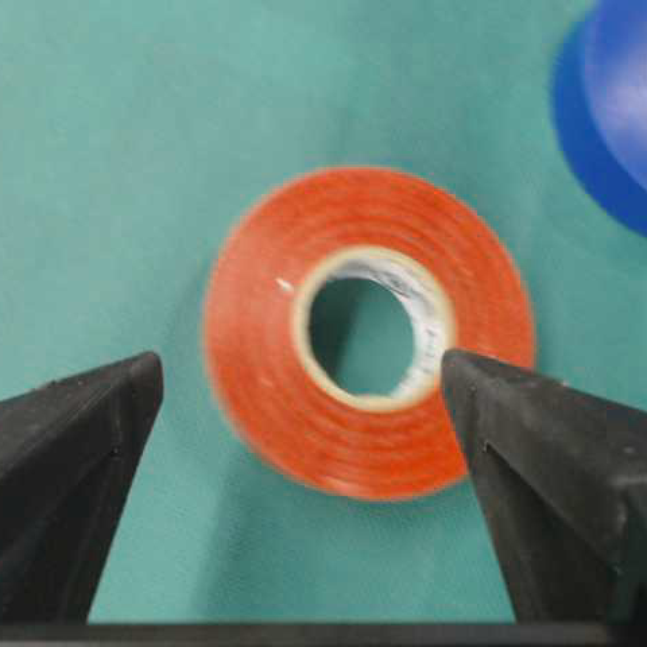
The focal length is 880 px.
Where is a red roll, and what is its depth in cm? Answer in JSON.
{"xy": [383, 225], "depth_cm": 19.5}
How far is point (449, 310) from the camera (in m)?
0.196
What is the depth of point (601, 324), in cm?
22.1
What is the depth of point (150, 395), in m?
0.150
